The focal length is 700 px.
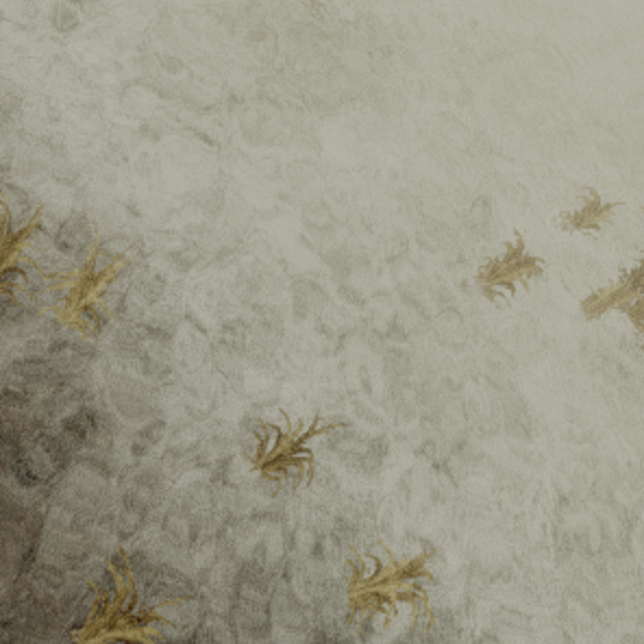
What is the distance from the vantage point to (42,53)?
4.69m

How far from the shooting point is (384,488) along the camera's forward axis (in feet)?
15.6

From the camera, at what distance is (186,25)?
5.49m

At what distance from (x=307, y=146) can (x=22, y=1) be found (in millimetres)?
2261

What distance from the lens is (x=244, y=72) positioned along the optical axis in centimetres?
563

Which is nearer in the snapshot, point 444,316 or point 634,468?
point 444,316

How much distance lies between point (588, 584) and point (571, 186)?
420cm

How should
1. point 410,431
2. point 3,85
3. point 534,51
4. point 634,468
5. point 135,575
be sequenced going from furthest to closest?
point 534,51 > point 634,468 > point 410,431 > point 3,85 > point 135,575

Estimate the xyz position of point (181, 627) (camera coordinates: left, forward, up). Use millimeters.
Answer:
(639, 3833, -1428)

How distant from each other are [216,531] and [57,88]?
9.66 ft

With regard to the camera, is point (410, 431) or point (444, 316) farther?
point (444, 316)

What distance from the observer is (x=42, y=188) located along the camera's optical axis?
433 cm

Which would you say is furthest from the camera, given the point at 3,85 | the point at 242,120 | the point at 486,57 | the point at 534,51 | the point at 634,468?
the point at 534,51

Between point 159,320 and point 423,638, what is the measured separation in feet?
8.03

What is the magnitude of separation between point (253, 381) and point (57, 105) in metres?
2.18

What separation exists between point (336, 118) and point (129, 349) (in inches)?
113

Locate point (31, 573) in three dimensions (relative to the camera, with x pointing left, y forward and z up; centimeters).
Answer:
(126, 358, -107)

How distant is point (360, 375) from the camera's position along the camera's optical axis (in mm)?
5019

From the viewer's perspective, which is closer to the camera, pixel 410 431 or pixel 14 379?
pixel 14 379

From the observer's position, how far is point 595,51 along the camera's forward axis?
9357 millimetres

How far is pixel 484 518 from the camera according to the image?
5098 mm

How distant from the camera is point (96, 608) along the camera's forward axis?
11.1 feet

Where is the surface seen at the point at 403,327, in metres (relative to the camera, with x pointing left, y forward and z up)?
(-0.65, 5.42, -0.01)
